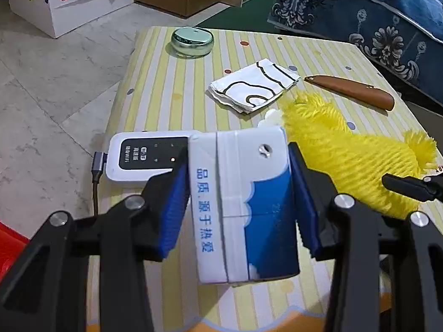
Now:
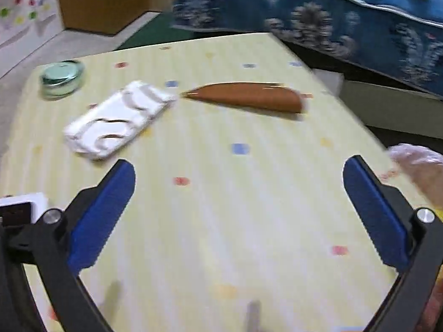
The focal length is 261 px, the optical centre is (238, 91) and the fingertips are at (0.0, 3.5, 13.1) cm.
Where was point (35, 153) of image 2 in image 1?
[173, 99]
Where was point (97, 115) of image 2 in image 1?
[240, 78]
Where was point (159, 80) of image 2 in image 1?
[281, 63]
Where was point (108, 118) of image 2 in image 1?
[250, 83]
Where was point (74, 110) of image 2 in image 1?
[209, 71]
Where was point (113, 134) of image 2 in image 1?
[258, 95]
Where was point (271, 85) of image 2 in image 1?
[370, 86]
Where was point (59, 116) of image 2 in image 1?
[195, 73]
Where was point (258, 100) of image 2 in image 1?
[364, 94]
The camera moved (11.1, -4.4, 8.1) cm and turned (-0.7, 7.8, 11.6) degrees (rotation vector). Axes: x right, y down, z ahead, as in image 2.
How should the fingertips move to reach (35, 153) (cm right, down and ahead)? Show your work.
In image 1: (173, 99)
Lens distortion: too large to triangulate
Estimated depth ≈ 22.4 cm
Right of the camera ≈ -23.1 cm
Down from the camera ≈ 7.0 cm
Offset = (right, down, depth) - fingertips = (-23.1, 7.0, 22.4) - (0.0, 3.5, 13.1) = (-23.1, 3.5, 9.3) cm
Would closing now pinch that exact spot? no
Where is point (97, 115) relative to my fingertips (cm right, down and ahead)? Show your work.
In image 1: (240, 78)
Lens distortion: too large to triangulate
Estimated depth ≈ 26.8 cm
Right of the camera ≈ -16.2 cm
Down from the camera ≈ 2.8 cm
Offset = (right, down, depth) - fingertips = (-16.2, 2.8, 26.8) - (0.0, 3.5, 13.1) = (-16.2, -0.7, 13.7) cm
Would closing now pinch that exact spot? no
